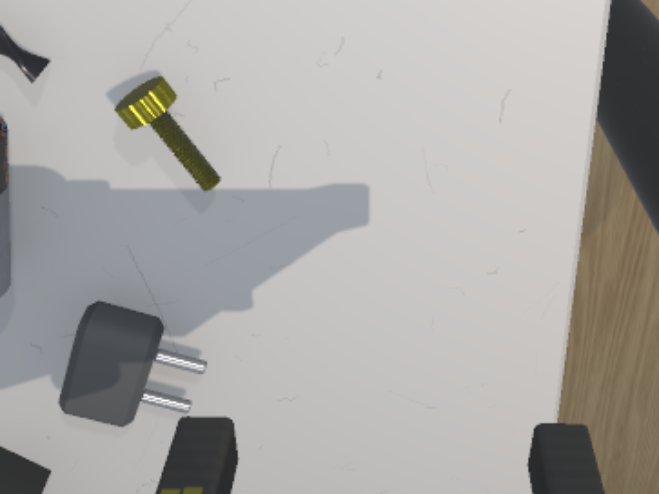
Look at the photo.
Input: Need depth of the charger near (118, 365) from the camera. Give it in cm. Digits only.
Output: 23.9
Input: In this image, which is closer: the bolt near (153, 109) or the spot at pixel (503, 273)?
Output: bolt near (153, 109)
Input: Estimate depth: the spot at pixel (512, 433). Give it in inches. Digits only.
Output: 10.8
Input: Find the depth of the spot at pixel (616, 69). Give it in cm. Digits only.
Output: 58.4
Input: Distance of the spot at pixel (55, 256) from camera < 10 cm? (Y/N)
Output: N.
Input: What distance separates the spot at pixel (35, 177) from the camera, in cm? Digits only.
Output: 22.1
